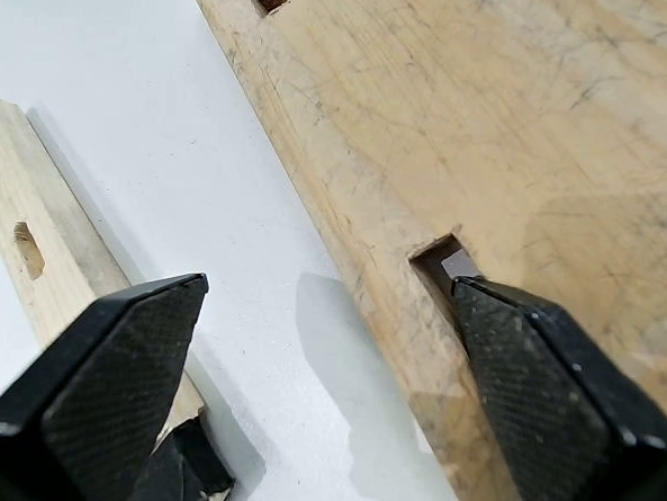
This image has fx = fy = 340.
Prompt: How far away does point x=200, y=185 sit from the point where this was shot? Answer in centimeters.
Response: 15.6 cm from the camera.

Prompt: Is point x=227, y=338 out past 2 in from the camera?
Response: yes

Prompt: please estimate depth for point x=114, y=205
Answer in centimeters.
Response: Approximately 16.9 cm.

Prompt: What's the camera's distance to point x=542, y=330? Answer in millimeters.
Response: It's 61 mm away.

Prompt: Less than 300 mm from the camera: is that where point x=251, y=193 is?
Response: yes

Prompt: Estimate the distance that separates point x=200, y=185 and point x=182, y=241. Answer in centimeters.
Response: Best guess: 2.7 cm.

